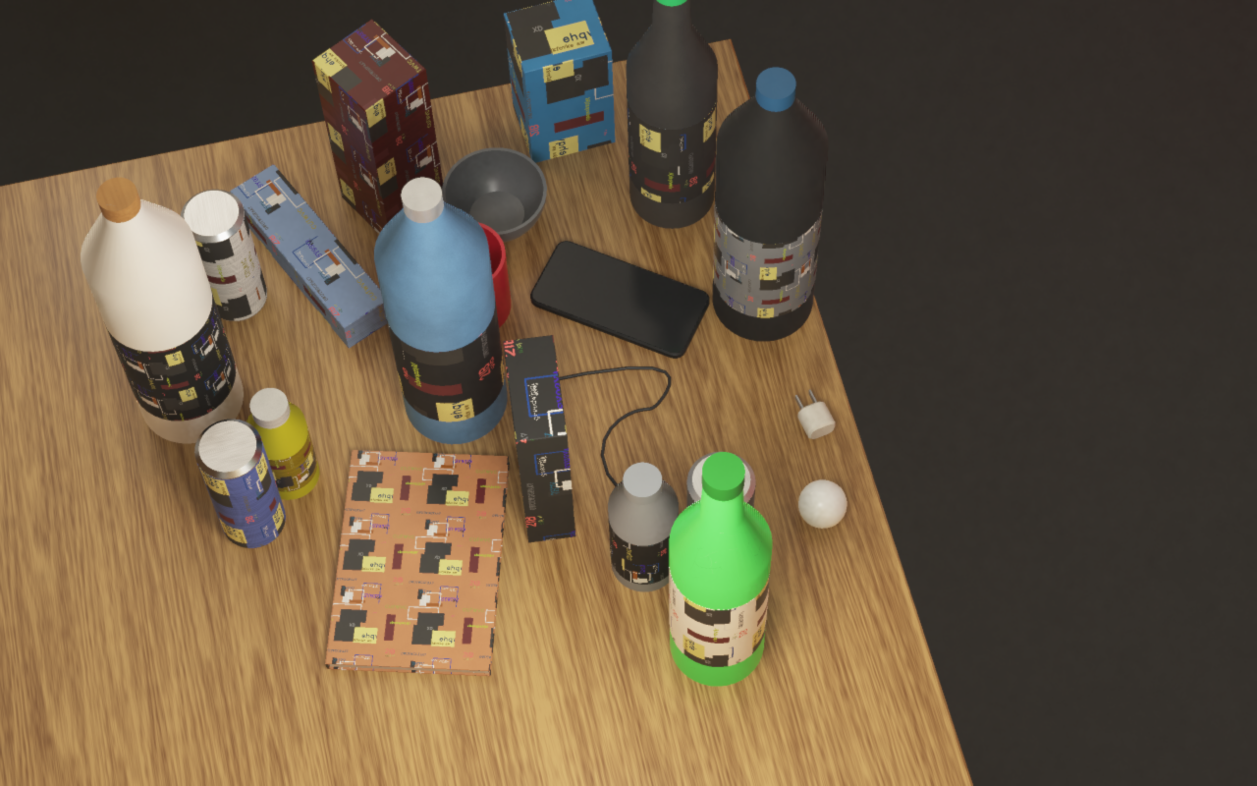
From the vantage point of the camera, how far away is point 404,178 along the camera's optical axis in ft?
6.615

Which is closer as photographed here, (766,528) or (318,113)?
(766,528)

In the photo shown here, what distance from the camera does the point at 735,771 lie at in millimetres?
1836

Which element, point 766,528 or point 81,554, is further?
point 81,554

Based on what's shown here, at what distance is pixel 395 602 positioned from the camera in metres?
1.899

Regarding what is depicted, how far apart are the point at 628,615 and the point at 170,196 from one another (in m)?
0.583

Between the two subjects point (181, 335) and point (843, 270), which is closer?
point (181, 335)

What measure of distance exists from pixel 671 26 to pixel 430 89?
142.3 cm

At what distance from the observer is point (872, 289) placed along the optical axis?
3082mm

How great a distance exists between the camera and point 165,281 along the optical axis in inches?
70.22

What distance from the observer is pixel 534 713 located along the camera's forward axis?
1863mm

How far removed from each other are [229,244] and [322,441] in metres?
0.185

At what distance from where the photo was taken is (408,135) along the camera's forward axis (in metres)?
1.973

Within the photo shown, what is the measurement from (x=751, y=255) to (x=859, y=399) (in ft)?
3.661

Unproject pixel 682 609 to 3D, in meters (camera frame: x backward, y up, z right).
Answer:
(-1.771, -0.163, 0.040)

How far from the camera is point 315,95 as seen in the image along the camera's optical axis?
3.250 metres

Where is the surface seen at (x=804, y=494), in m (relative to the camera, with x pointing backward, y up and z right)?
(-1.917, -0.083, 0.144)

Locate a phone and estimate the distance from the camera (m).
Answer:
[620, 299], 2.039 m
